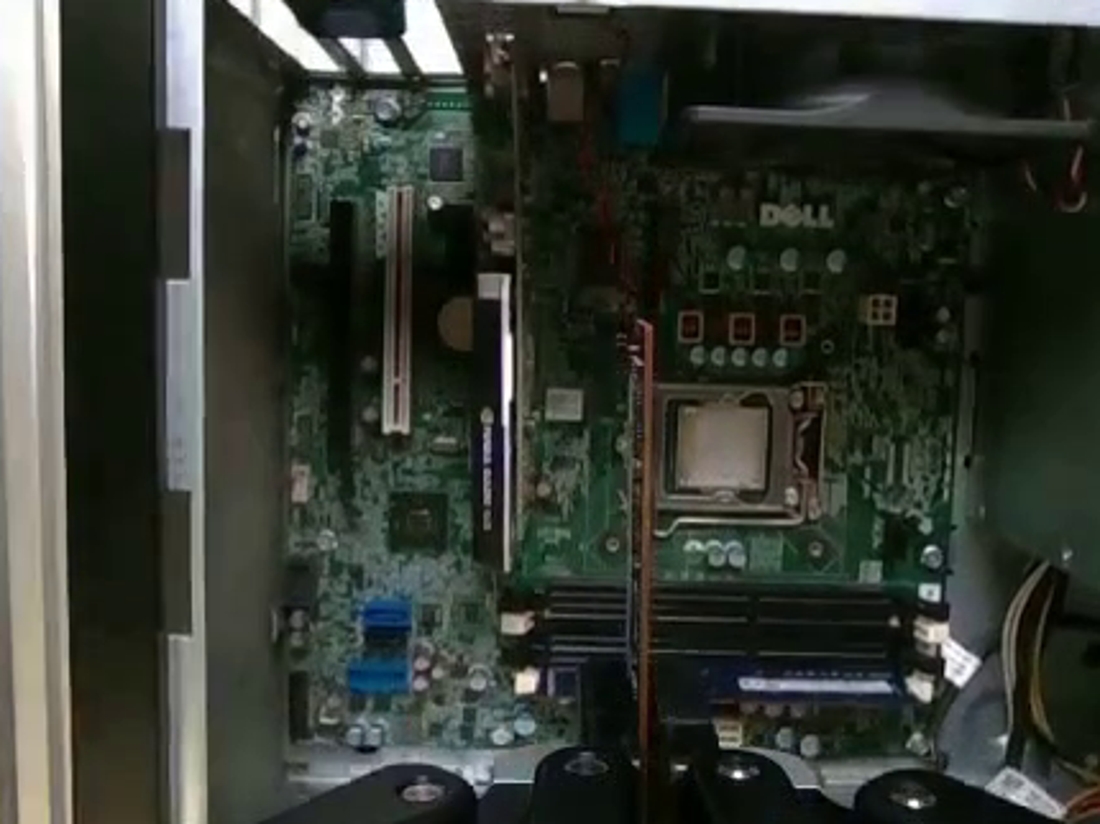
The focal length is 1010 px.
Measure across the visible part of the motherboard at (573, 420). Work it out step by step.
Actual size: about 24.5 cm
Opposite edges: (291, 416), (958, 427)
Size in pixels = sqrt((958 - 291)^2 + (427 - 416)^2) = 667 px
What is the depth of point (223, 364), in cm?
30.8
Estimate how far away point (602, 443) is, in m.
0.371
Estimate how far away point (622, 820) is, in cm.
10.6
